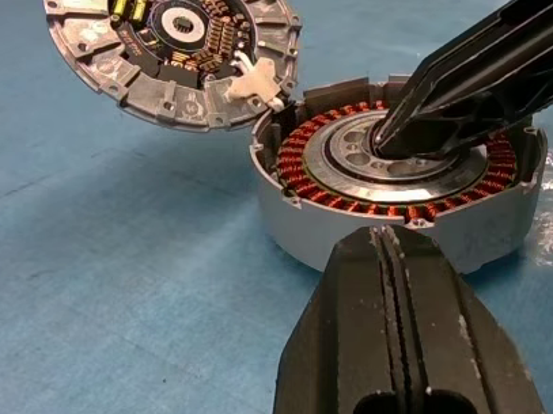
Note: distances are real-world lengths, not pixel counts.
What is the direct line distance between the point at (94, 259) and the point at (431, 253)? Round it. 13 centimetres
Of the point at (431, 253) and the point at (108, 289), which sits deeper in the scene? the point at (108, 289)
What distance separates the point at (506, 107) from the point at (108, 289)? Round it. 13 centimetres
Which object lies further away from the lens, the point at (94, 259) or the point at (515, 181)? the point at (94, 259)
